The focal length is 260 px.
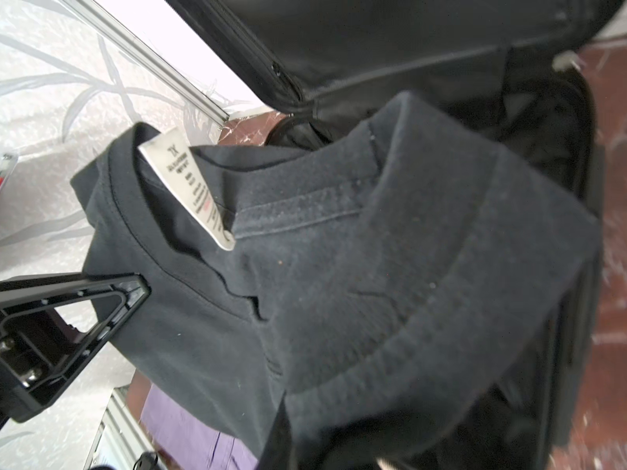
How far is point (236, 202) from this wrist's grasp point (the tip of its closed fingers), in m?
0.076

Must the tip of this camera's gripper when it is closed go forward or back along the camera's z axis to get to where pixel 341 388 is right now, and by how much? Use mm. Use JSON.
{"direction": "back", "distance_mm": 18}

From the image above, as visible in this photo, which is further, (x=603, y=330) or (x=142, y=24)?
(x=142, y=24)

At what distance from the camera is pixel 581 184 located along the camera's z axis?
18.8 cm

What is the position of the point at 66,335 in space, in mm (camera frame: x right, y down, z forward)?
(-160, 61, 170)

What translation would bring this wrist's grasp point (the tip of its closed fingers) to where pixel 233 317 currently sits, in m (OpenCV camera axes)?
(-0.044, -0.007, 0.058)

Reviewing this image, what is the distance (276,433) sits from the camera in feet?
0.219

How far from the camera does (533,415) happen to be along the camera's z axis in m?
0.177

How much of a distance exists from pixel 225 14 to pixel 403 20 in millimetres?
204

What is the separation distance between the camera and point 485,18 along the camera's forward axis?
228 millimetres

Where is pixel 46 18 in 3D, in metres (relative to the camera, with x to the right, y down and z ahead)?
(-0.504, -0.383, 0.501)

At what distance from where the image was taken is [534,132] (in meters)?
0.248

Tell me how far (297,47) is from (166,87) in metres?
0.513

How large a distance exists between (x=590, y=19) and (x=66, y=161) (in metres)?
0.797

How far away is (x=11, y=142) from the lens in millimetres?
488

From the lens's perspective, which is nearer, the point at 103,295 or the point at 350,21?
the point at 103,295

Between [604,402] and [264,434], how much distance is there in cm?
28.2

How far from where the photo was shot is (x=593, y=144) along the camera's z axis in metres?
0.191

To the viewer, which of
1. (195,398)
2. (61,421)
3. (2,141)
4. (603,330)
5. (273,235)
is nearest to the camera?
(273,235)

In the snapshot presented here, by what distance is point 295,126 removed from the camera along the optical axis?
416 mm

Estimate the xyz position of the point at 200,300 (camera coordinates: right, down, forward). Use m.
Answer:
(-0.069, 0.038, 0.162)

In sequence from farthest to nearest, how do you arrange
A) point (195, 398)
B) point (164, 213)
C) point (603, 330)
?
point (603, 330) > point (195, 398) > point (164, 213)

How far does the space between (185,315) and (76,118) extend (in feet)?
2.052

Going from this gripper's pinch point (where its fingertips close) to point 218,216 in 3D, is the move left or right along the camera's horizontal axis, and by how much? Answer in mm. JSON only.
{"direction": "left", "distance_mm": 43}

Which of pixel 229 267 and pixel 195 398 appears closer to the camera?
pixel 229 267

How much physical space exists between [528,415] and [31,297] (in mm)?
317

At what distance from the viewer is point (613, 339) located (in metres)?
0.230
